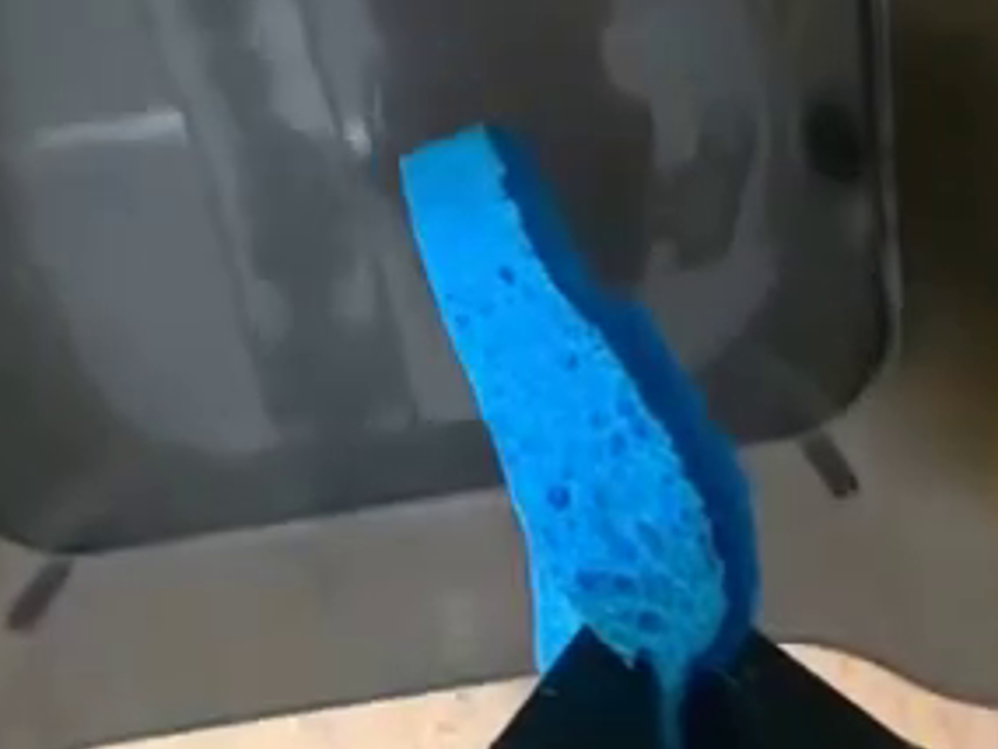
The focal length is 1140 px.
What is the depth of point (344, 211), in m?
0.197
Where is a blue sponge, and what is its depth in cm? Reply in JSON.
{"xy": [628, 491], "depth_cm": 9.9}
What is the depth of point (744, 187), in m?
0.194
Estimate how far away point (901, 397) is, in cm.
16.1
